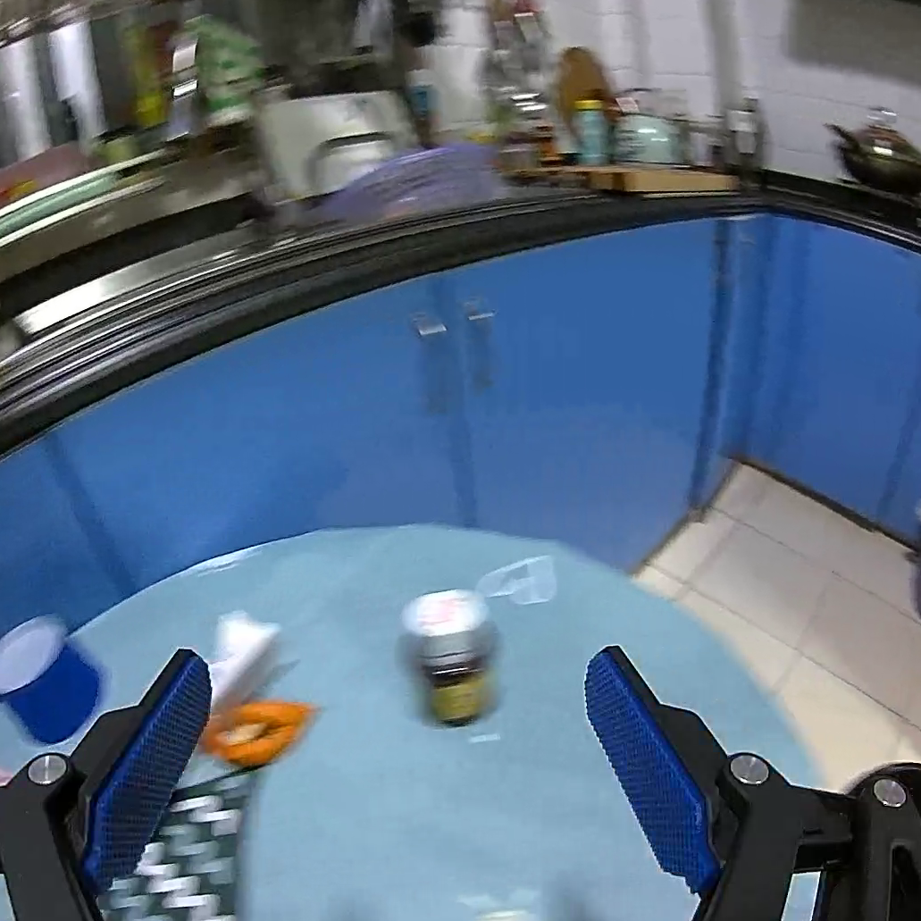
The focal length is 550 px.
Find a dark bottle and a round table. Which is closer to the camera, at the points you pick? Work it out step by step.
Dark bottle: at (450, 660), depth ≈ 25.9 cm
Round table: at (364, 883), depth ≈ 21.7 cm
Depths: 21.7 < 25.9
Closer to the camera: round table
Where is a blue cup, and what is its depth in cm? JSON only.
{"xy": [46, 682], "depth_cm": 28.4}
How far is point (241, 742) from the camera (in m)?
0.275
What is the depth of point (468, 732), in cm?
27.9
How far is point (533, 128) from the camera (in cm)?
101.7
